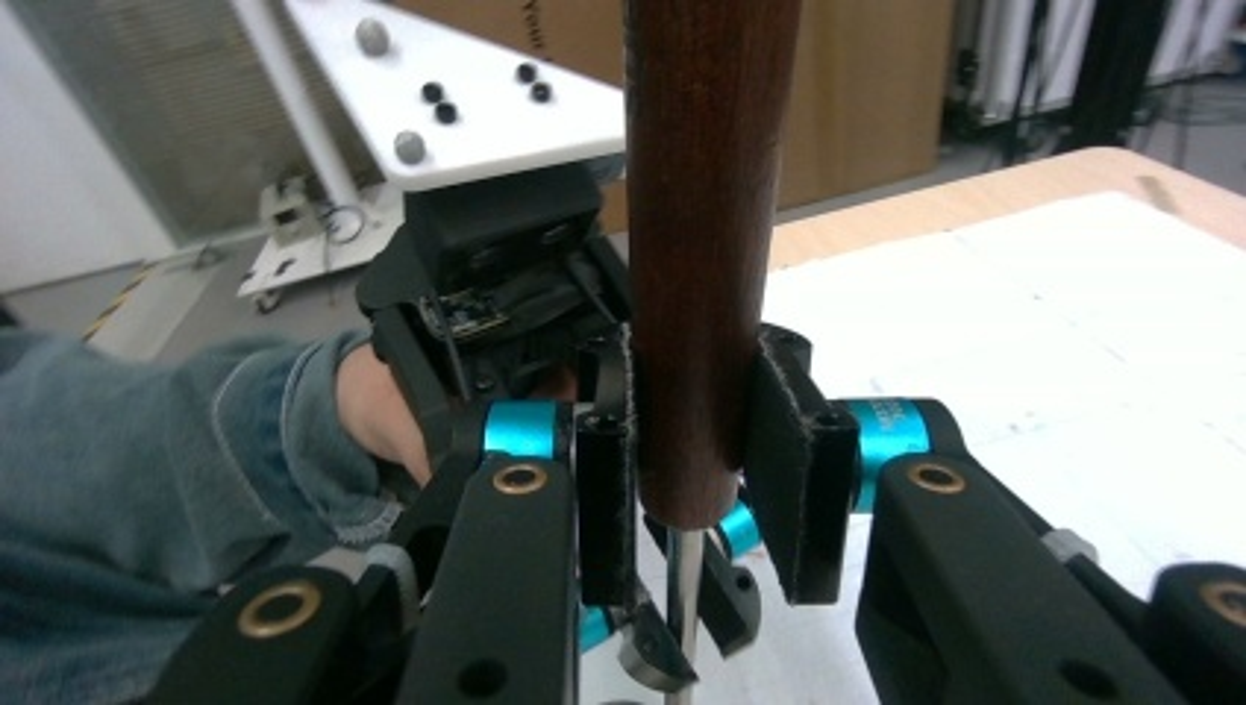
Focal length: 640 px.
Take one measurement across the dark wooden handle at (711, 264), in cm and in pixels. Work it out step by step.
Physical span ≈ 1.8 cm
Opposite edges: (630, 264), (765, 264)
Span in the image = 765 − 630 = 135 px
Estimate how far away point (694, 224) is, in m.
0.078
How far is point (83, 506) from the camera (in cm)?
27.1
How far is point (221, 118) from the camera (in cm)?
229.6
